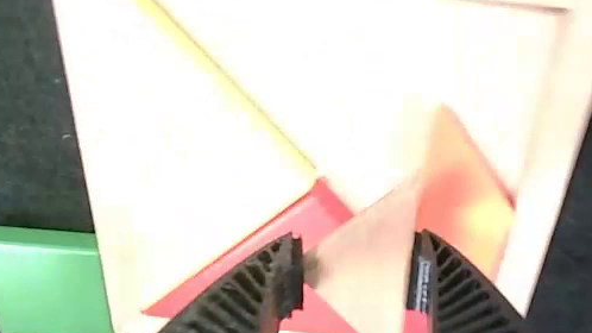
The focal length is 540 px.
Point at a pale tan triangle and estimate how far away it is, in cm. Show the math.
Position in the image: (358, 270)
Edge pixels: (306, 260), (408, 272)
Span in the image = sqrt((408 - 306)**2 + (272 - 260)**2) = 103 px
Physical span ~ 2.4 cm
Depth = focal length * physical span / span in the image = 540 * 2.4 / 103 = 12.6 cm
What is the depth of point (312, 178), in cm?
14.6
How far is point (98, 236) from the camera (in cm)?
15.1
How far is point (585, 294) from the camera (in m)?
0.17
